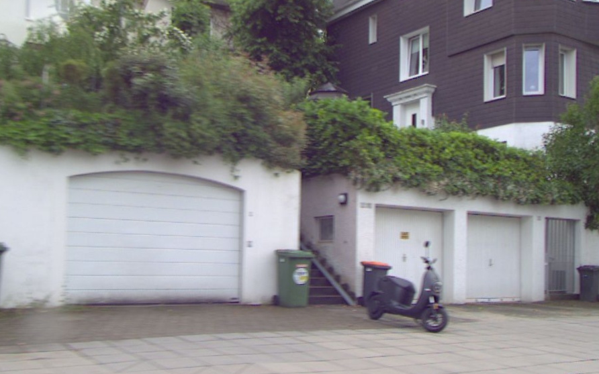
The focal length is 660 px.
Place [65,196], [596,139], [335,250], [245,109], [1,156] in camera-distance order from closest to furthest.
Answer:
[1,156] < [65,196] < [245,109] < [335,250] < [596,139]

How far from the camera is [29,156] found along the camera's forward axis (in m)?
10.5

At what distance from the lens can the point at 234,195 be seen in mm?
12873

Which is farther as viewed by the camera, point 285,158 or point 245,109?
point 285,158

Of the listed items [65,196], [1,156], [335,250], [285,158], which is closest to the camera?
[1,156]

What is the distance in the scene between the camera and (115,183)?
1145 cm

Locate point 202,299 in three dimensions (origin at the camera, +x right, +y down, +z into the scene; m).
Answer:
(-1.85, 2.05, 12.29)

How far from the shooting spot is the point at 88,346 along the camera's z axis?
7.35m

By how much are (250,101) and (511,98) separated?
41.2 ft

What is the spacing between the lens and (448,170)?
624 inches

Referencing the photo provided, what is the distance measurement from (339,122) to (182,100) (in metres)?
4.24

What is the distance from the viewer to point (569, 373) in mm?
7457

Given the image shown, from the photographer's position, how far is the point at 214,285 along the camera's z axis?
1248cm

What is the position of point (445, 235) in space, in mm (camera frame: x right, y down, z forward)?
(3452, 1122, 16138)

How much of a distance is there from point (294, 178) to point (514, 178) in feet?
21.8

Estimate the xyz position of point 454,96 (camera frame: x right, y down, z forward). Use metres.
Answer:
(5.44, -3.06, 24.37)

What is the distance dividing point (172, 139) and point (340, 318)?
4.13 meters

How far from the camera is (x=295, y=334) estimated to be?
8.92 m

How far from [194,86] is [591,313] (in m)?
8.94

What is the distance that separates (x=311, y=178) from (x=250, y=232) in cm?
331

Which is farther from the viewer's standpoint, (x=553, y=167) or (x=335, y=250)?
(x=553, y=167)

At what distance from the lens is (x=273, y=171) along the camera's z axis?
13184 millimetres

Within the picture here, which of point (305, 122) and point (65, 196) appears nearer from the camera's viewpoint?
point (65, 196)
